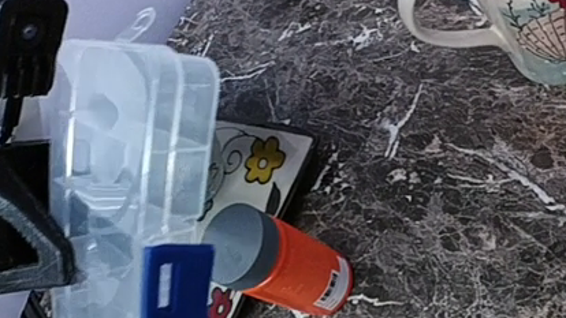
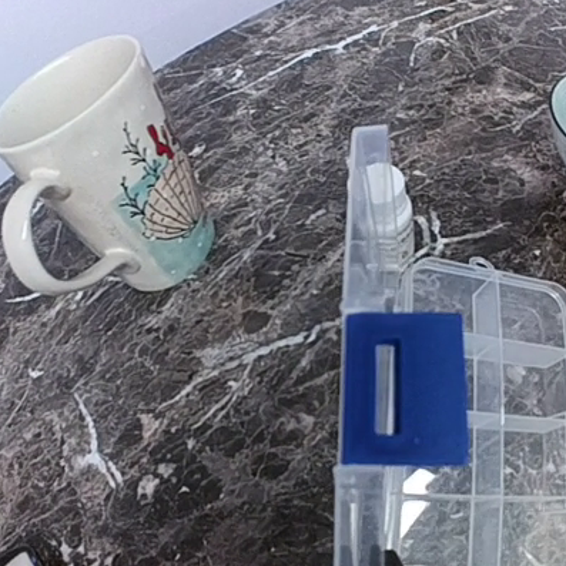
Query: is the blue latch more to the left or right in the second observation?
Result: Right
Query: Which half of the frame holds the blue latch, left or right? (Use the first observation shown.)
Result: Left
